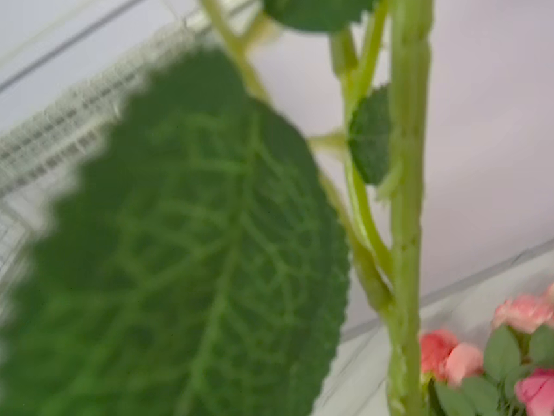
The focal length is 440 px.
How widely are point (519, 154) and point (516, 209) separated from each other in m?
0.074

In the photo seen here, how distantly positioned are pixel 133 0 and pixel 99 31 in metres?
0.041

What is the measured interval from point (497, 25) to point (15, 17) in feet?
1.403

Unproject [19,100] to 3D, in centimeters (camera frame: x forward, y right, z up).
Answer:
(49.1, -22.4, 8.9)

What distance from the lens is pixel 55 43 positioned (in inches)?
18.03

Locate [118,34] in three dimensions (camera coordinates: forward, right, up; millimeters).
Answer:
(446, -129, 139)

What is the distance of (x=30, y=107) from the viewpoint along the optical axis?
49.3 centimetres

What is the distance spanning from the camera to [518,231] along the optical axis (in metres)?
0.524

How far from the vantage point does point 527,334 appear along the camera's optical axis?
15.01 inches

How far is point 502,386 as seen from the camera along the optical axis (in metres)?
0.356

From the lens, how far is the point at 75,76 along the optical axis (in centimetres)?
47.2

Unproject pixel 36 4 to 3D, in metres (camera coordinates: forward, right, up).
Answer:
(0.443, -0.188, 0.155)

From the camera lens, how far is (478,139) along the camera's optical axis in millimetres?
467

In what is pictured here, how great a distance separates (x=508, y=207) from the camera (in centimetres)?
50.7

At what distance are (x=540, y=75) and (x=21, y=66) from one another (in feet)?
1.629

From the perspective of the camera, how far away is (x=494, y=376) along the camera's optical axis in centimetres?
37.0
